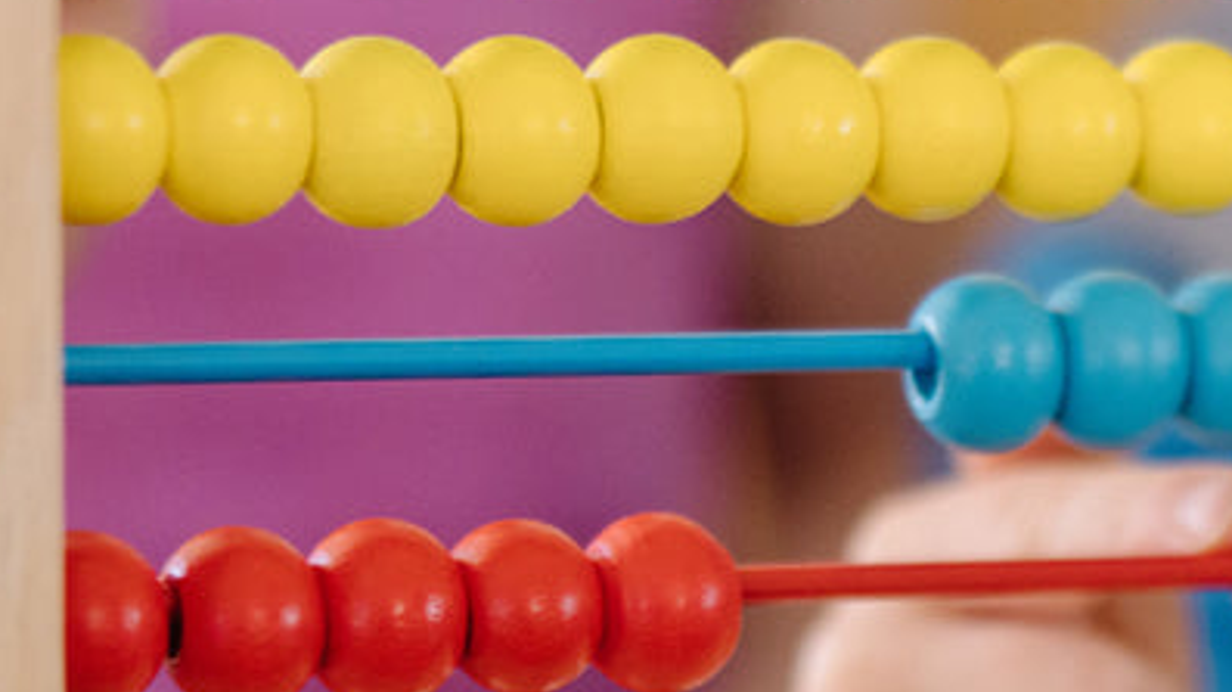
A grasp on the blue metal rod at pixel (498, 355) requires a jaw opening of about 0.3 centimeters.
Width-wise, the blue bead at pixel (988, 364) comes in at 2.0 centimeters.
